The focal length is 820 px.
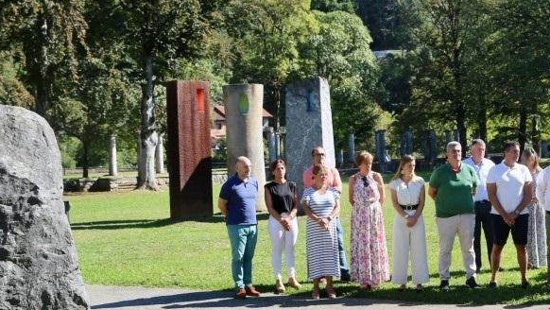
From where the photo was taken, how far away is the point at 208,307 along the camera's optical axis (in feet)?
35.3

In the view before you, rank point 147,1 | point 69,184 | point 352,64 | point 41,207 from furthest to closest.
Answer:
point 352,64
point 69,184
point 147,1
point 41,207

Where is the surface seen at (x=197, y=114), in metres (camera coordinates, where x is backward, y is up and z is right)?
(-22.45, 1.07, -2.06)

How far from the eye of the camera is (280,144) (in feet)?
141

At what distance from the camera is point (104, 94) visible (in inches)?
1509

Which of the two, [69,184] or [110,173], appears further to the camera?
[110,173]

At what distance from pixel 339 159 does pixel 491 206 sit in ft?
150

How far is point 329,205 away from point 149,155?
91.4 ft

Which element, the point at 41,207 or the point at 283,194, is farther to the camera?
the point at 283,194

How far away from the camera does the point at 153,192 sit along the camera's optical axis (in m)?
37.1

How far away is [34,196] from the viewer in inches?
193

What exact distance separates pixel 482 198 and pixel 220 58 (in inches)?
1055

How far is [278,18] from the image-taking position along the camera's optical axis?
132 ft

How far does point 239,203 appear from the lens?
37.0 ft

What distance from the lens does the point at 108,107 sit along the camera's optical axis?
1608 inches

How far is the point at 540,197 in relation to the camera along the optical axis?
11.1m

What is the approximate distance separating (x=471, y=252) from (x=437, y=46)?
135ft

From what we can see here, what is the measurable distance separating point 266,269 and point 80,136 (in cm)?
4138

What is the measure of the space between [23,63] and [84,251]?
1888 cm

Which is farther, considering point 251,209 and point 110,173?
point 110,173

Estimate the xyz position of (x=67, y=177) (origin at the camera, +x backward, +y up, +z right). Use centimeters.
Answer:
(-5487, -145, -1326)

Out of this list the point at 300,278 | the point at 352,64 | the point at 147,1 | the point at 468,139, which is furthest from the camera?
the point at 352,64

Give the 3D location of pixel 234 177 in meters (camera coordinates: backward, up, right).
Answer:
(-11.50, -0.31, -0.54)
